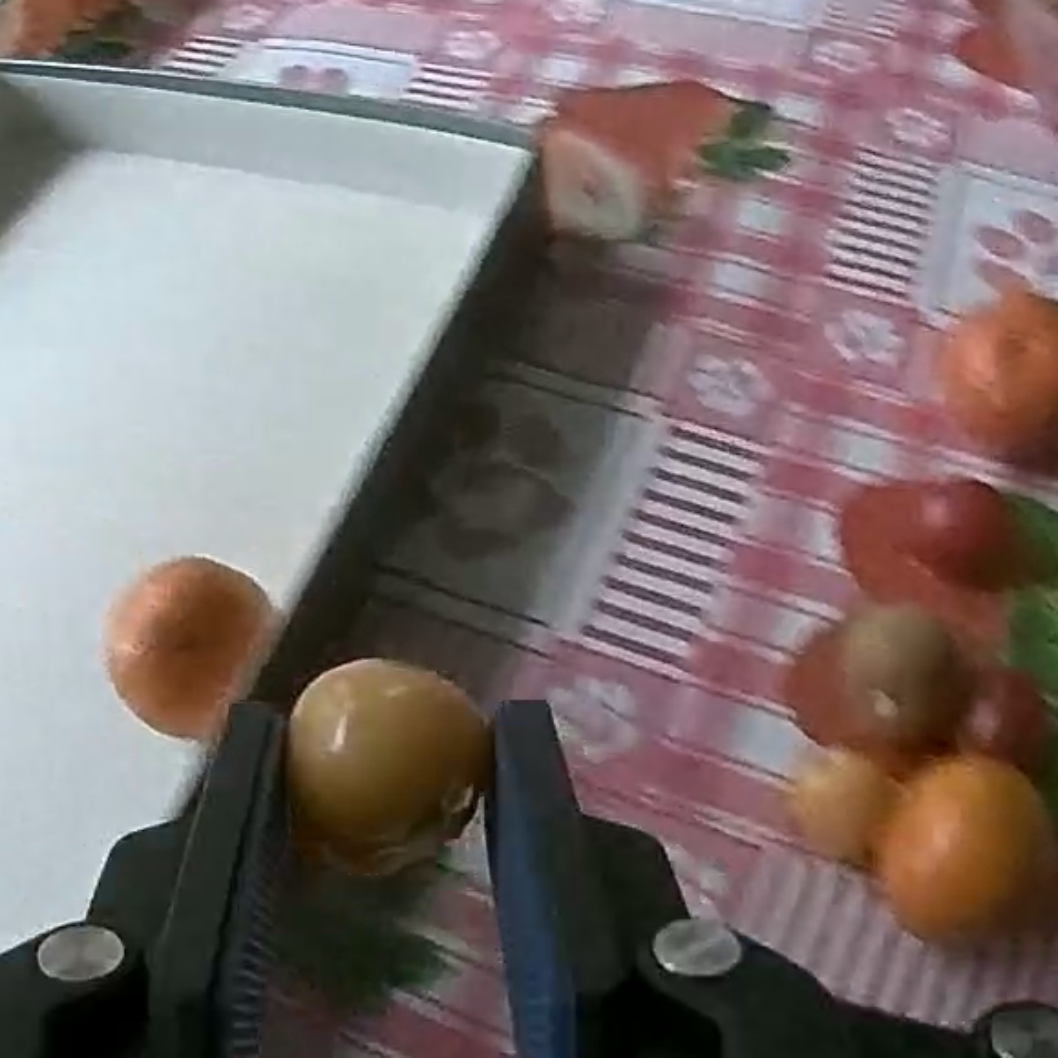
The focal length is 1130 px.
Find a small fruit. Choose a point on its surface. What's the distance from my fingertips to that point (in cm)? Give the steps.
Where the fingertips would meet: at (388, 768), depth ≈ 12.9 cm
Small fruit: at (179, 631), depth ≈ 22.1 cm
Ahead = object depth - fingertip depth = 22.1 - 12.9 = 9.2 cm
Right of the fingertips ≈ -4.1 cm
Down from the fingertips ≈ -0.2 cm
Total distance = √(ahead² + right² + down²) = √(9.2² + (-4.1)² + (-0.2)²) = 10.1 cm
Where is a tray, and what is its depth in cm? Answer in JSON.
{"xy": [128, 318], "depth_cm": 32.1}
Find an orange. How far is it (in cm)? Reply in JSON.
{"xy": [971, 846], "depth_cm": 16.8}
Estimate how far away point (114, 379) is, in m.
0.308
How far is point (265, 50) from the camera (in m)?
0.400
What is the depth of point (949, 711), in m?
0.196
